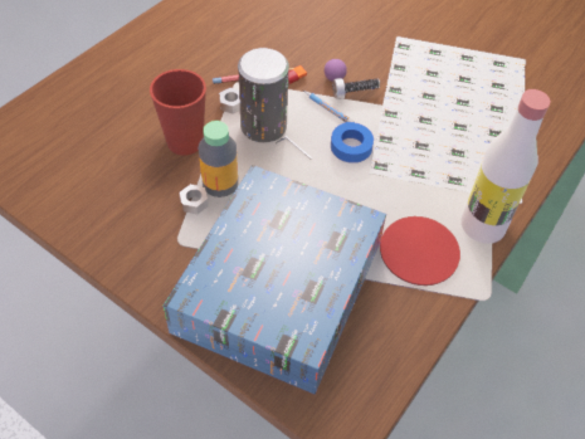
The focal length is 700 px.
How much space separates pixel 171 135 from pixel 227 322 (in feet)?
0.982

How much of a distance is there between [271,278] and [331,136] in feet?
0.889

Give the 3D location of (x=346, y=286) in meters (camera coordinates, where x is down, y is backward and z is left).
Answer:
(0.073, -0.777, -0.060)

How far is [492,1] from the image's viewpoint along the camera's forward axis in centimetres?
119.0

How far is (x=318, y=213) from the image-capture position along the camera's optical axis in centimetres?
83.3

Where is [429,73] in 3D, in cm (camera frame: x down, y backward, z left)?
(-22.8, -107.5, -21.4)

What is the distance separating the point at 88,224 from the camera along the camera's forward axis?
89.7 cm

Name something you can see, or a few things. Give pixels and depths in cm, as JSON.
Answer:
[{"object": "nut", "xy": [190, 194], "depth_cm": 91.7}, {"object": "bolt", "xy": [352, 87], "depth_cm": 102.4}, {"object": "bottle", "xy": [505, 171], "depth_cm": 78.1}]

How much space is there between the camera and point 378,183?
0.946 meters

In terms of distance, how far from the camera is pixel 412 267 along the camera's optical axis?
2.840 ft

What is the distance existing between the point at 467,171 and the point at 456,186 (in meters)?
0.034

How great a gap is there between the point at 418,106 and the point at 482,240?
24.9 cm

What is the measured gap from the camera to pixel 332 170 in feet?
3.138

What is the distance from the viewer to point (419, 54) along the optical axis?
43.29 inches

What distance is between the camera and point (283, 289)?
77.2 centimetres
